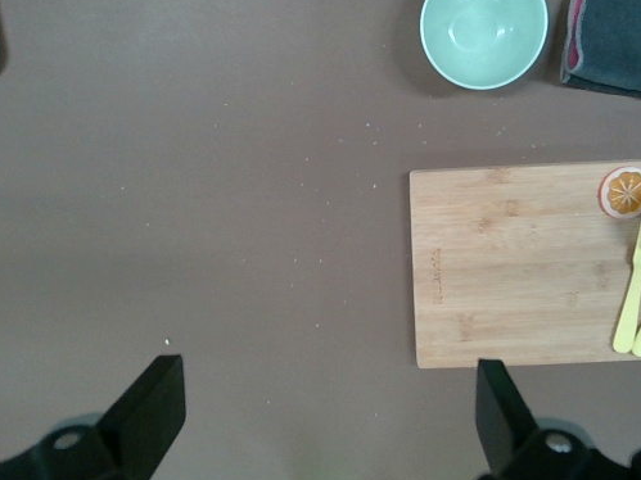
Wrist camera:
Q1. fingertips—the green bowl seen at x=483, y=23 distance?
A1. ~43.1 centimetres.

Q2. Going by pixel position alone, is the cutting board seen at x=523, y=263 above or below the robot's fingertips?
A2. Above.

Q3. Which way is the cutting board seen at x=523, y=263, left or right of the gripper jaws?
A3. Right.

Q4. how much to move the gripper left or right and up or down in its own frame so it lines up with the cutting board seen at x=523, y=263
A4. 18.8 centimetres right / 6.9 centimetres down.

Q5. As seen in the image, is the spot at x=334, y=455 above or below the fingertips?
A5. Below.

